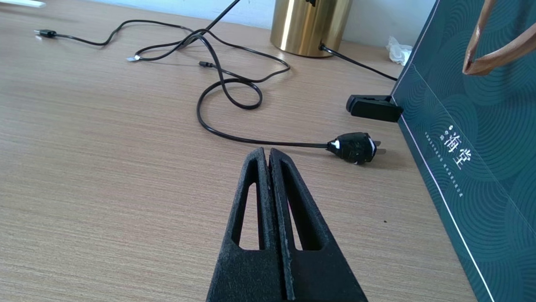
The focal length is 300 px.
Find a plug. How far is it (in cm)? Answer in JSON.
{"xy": [353, 147], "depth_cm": 30.7}
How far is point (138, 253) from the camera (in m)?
0.208
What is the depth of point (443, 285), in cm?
21.8
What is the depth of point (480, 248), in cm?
21.8
